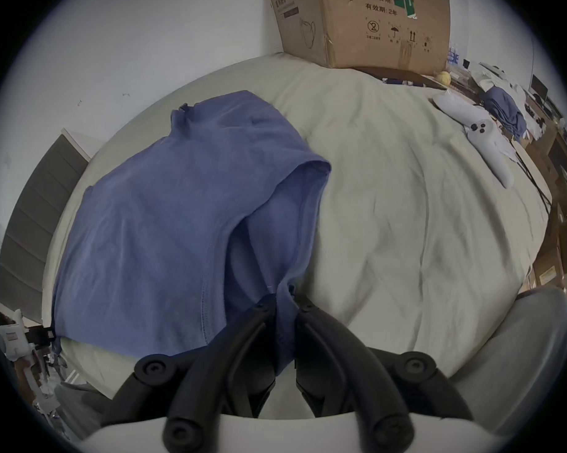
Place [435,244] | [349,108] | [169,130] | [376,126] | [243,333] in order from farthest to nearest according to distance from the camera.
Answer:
[169,130] → [349,108] → [376,126] → [435,244] → [243,333]

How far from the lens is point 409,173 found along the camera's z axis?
0.465ft

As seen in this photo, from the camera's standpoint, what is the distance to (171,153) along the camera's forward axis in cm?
21.2

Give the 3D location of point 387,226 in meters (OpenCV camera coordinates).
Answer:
(0.085, 0.000, 0.127)

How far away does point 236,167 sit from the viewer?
0.566ft

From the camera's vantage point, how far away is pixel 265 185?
0.506 ft

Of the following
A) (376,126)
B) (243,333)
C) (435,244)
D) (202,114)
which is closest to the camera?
(243,333)

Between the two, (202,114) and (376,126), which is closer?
(376,126)

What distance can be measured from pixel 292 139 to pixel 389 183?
0.358 feet

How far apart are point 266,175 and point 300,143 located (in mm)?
54

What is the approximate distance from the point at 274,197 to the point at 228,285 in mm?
82

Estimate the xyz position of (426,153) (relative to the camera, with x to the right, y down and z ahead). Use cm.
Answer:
(16.7, -8.5, 15.0)

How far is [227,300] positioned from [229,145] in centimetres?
16.6

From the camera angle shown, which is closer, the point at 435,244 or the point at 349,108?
the point at 435,244

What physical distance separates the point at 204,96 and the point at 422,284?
583mm

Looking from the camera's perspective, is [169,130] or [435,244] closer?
[435,244]

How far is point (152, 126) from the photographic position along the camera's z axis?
36.1 cm

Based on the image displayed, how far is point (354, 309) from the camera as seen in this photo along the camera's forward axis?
11.0cm

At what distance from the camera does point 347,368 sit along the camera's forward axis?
45 mm

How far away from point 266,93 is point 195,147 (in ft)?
0.61

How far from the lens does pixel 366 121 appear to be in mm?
187

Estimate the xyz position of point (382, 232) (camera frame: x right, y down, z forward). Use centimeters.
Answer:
(7.9, 0.5, 12.6)

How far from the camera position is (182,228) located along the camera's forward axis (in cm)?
16.0
